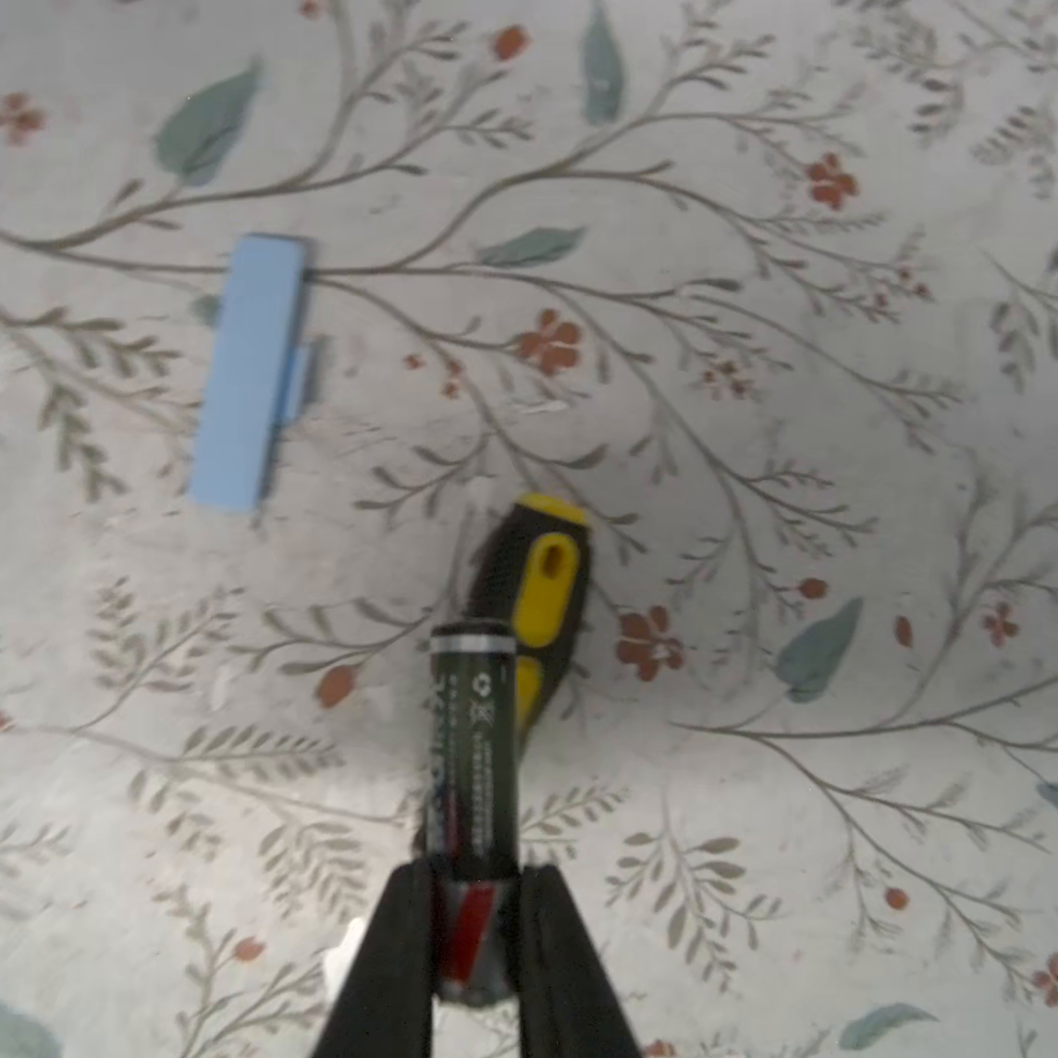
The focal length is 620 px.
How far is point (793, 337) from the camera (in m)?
0.17
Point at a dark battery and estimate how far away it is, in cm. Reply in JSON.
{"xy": [472, 742], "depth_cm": 9.5}
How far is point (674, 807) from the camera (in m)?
0.17
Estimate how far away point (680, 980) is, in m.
0.17
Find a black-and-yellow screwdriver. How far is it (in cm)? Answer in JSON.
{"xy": [540, 586], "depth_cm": 13.3}
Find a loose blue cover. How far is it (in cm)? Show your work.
Position in the image: (252, 372)
Edge pixels: (211, 365), (310, 383)
Size in pixels = sqrt((310 - 211)**2 + (383 - 365)**2) = 101 px
Physical size ~ 2.3 cm
Depth = focal length * physical size / size in pixels = 620 * 2.3 / 101 = 14.1 cm
